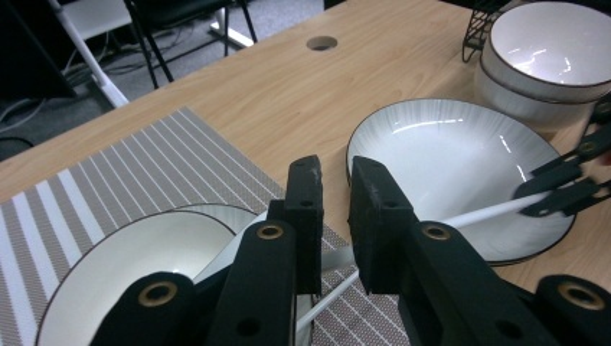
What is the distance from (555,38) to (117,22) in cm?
175.4

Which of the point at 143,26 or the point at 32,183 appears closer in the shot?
the point at 32,183

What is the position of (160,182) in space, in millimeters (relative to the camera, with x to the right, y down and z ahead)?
(-152, 9, 327)

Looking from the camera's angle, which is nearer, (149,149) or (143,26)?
(149,149)

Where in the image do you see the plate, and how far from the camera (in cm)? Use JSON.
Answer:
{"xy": [446, 144], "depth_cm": 31.1}

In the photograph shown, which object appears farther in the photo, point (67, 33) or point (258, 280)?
point (67, 33)

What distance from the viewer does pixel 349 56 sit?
18.20 inches

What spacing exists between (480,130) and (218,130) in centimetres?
28.5

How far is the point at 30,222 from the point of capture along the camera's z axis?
0.304m

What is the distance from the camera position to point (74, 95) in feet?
4.535

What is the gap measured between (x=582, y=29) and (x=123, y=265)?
0.442 meters

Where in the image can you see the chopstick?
(483, 214)

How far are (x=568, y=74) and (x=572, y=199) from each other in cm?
18.5

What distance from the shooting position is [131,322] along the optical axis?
0.050 metres

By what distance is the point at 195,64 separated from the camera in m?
1.714

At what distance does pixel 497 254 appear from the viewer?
215mm

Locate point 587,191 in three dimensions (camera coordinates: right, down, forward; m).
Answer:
(0.153, 0.009, 0.168)

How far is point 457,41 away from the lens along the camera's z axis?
0.469 meters

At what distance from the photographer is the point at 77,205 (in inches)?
12.36
